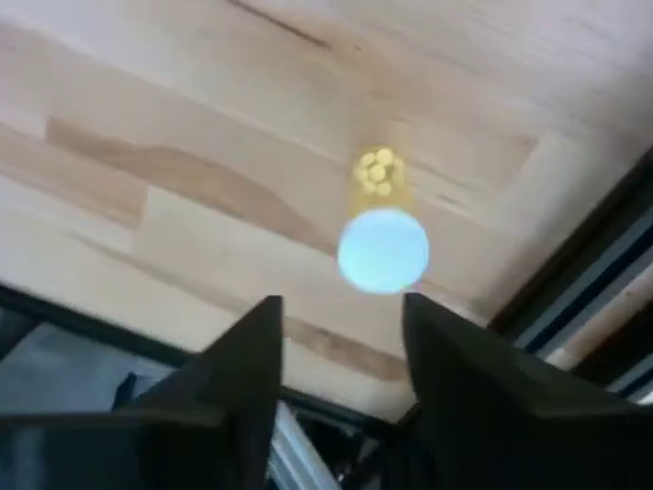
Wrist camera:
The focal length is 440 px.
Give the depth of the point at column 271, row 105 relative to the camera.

Around 17.2 centimeters.

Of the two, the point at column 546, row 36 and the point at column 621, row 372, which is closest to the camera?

Closer: the point at column 546, row 36

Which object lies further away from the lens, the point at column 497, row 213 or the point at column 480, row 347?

The point at column 497, row 213 sits farther back.

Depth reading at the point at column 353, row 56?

It's 15.8 centimeters away.

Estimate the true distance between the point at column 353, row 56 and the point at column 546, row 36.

I'd say 6.4 centimeters.

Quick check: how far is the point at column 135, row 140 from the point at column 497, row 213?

Just about 15.6 centimeters.

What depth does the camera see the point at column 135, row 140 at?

That's 18.6 centimeters.

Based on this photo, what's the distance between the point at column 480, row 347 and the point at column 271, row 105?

Estimated: 12.8 centimeters.

